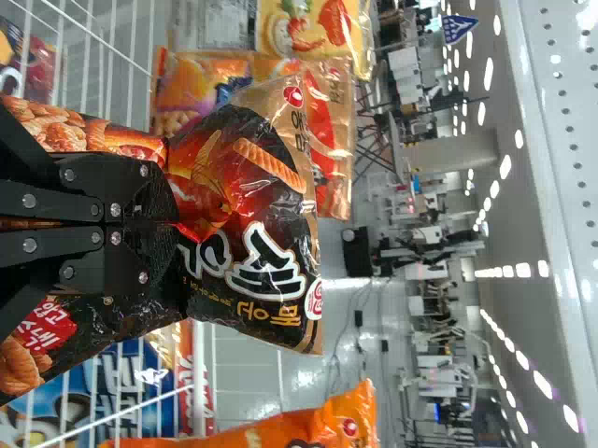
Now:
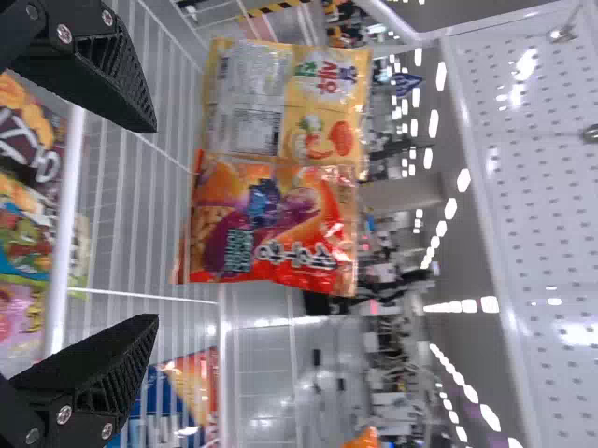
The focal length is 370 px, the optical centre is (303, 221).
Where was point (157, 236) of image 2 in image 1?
hidden
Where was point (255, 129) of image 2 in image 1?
[226, 16]
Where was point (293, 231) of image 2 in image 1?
hidden
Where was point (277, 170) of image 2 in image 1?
[251, 65]
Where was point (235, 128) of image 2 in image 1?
[203, 17]
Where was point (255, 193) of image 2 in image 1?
[222, 93]
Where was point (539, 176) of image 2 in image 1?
out of view
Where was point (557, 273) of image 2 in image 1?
out of view
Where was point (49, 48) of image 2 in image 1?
on the gripper
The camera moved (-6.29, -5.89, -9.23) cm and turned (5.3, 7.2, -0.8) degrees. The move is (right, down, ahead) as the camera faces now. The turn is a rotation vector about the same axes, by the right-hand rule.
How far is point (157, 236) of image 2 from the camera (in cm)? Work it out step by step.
In image 1: hidden, so can't triangulate
Estimated depth: about 39.2 cm
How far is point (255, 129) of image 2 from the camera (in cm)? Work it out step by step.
In image 1: (226, 16)
Lens distortion: small
With the camera's turn undone = (226, 16) rotated by (-5.3, -7.2, 0.8) degrees = (183, 51)
Shift in y = 51 - 129 = -78 px
Pixels from centre = 51 - 221 = -170 px
Depth = (focal length * move down - pixels from centre * move ahead) / shift = (370 * (-5.89) - (-170) * (-9.23)) / (-78) = (-2179.3 - 1569.1) / (-78) = -3748.4 / (-78) = 48.1 cm
